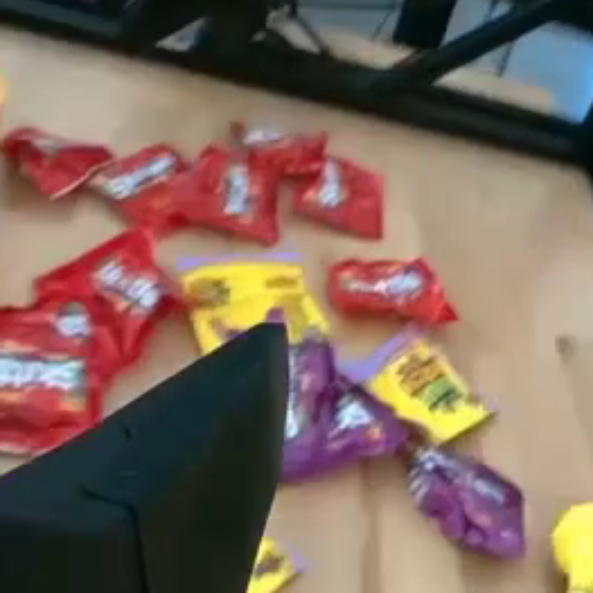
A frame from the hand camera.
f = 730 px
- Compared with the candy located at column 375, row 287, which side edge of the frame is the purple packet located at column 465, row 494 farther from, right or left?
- Left.
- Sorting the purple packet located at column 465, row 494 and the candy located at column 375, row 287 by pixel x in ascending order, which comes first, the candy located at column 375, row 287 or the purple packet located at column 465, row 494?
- The candy.
